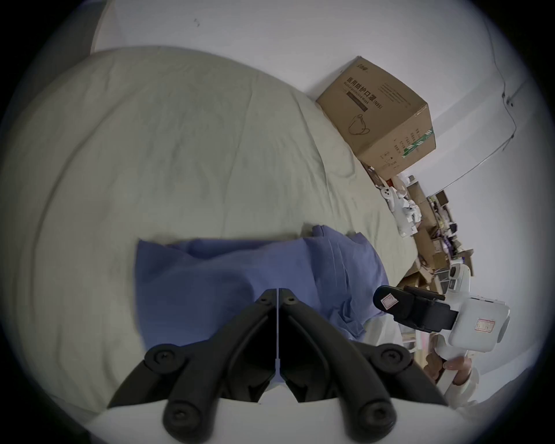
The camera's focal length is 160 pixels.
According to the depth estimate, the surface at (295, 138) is 0.372 metres from the camera.
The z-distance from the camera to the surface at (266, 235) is 0.207 metres.
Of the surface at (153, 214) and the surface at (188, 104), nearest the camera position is the surface at (153, 214).
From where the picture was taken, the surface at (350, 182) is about 0.470 metres away.
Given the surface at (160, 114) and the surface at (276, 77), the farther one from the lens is the surface at (276, 77).
